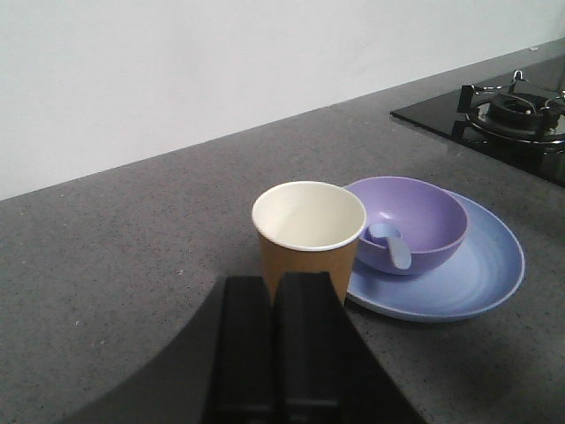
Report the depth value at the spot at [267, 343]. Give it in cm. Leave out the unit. 8.8
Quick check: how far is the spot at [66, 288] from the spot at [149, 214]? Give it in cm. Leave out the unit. 13.9
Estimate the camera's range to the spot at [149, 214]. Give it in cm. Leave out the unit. 55.5
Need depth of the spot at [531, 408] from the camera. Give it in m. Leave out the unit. 0.333
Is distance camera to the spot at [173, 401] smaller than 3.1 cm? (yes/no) no
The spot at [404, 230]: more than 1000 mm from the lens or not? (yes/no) no
